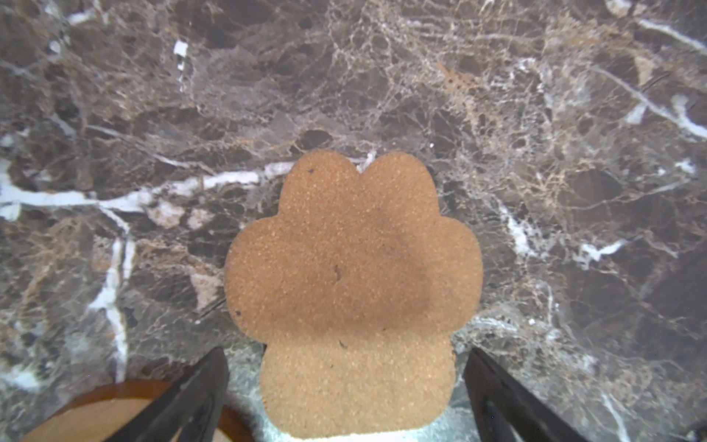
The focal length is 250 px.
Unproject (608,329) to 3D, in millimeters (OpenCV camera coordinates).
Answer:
(142, 55, 133)

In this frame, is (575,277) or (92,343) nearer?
(92,343)

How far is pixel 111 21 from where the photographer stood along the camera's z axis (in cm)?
10.6

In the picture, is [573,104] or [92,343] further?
[573,104]

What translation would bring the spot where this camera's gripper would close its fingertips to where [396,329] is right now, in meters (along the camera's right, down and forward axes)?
(0.025, -0.004, 0.020)

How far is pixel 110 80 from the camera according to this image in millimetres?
106

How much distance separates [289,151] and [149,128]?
60 millimetres

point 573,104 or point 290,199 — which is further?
point 573,104

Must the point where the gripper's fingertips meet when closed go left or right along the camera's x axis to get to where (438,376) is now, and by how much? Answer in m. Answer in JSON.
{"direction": "right", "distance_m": 0.045}

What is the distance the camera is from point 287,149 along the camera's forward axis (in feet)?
0.377

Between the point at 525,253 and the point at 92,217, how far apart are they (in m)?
0.204

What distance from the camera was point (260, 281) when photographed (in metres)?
0.108

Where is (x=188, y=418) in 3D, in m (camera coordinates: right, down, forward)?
(-0.046, 0.055, 0.073)

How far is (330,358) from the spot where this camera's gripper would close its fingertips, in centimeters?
2.0

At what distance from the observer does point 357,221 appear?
113 millimetres

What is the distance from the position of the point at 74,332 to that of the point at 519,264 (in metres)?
0.208

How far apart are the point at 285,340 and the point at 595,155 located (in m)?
0.181

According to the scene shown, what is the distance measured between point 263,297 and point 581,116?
183 millimetres

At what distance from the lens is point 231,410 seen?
0.371 ft

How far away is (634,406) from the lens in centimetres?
13.5

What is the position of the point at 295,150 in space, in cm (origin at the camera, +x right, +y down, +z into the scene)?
(-2.3, -3.0, 11.5)

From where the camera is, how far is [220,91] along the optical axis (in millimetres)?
111

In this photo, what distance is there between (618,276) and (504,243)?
69 mm

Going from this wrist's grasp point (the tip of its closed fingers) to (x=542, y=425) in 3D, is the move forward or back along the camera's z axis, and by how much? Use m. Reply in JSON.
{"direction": "back", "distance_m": 0.035}

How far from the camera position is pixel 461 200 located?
0.408 feet
